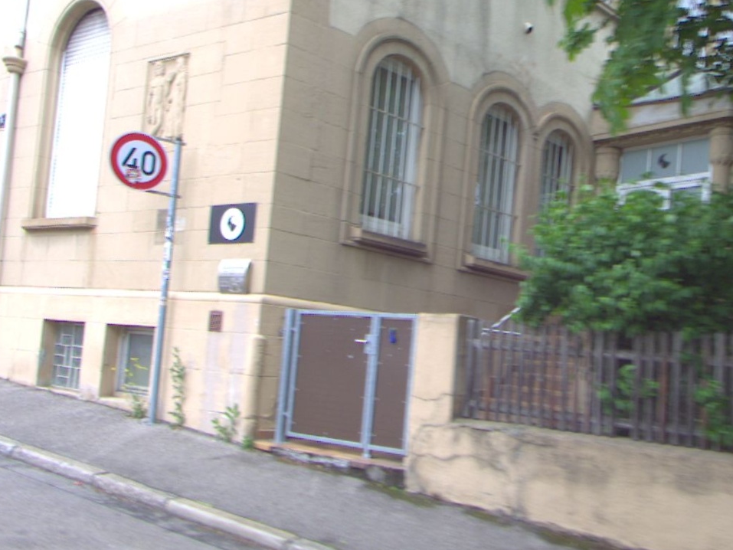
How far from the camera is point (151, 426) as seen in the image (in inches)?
324

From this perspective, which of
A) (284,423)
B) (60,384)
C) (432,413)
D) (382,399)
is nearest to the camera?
(432,413)

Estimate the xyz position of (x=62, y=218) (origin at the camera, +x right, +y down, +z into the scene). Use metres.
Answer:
(-3.92, -0.68, 10.55)

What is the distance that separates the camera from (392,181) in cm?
894

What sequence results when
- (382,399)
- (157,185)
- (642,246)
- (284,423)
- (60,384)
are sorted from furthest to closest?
(60,384), (157,185), (284,423), (382,399), (642,246)

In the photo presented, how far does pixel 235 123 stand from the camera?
838 centimetres

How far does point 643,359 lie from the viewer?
5.28 m

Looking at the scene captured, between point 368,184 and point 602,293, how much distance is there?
4.14m

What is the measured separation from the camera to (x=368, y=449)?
272 inches

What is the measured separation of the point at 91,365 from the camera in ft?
30.4

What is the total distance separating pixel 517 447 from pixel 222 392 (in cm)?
339

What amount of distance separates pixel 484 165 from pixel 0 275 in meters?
6.68

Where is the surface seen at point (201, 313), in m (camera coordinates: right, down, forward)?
(-1.70, 0.41, 8.22)

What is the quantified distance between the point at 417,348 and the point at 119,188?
5.07 metres

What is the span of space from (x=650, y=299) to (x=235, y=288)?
435cm

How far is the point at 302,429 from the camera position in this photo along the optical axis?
747 cm

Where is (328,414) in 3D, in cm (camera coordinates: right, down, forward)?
(-35, 130, 731)

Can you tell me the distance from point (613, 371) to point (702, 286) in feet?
2.93

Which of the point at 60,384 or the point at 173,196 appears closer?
the point at 173,196

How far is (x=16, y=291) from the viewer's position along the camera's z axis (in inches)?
414

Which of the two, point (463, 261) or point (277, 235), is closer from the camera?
point (277, 235)

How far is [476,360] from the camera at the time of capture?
639cm
